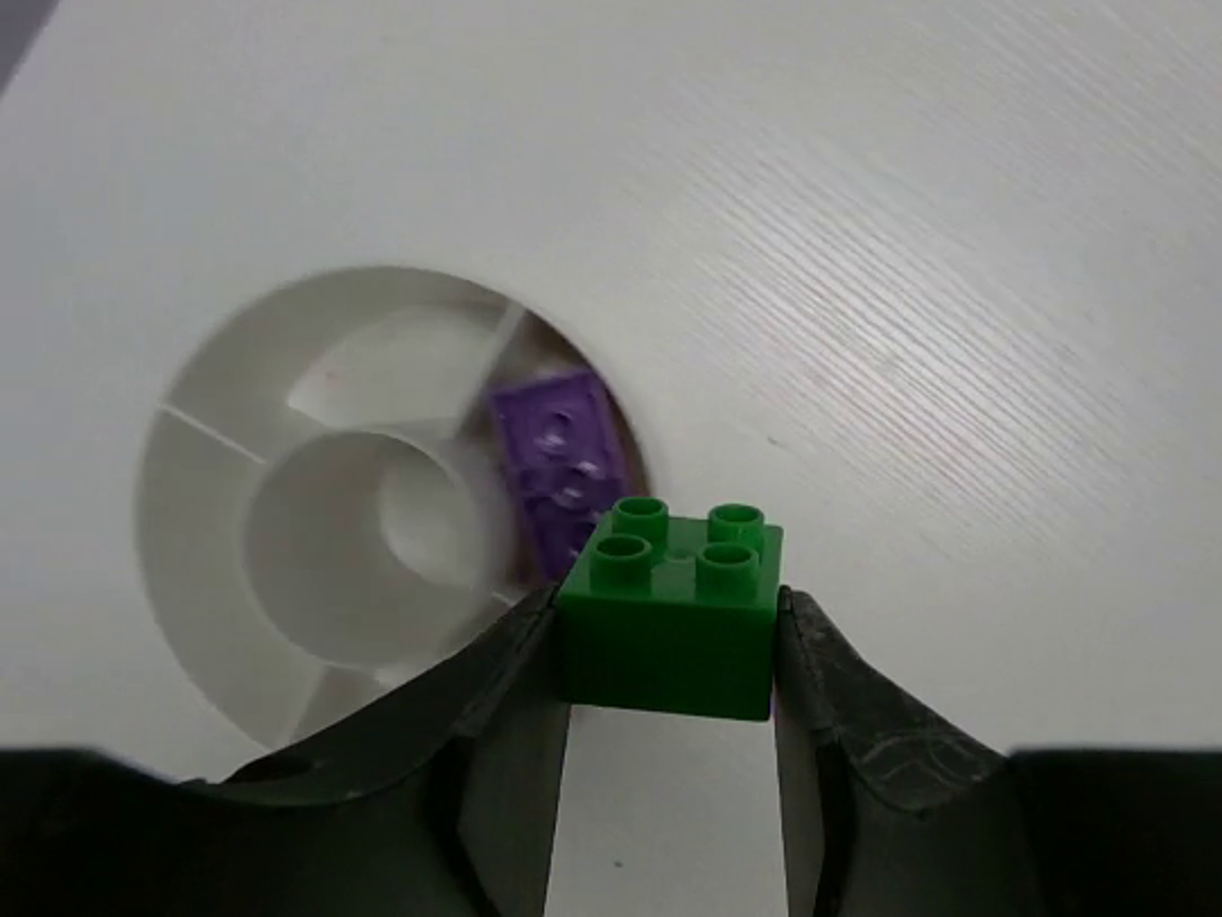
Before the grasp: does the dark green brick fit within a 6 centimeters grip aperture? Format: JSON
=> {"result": true}
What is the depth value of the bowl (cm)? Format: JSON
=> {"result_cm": 25.8}
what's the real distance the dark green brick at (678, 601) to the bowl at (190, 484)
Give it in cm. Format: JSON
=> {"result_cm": 19.7}
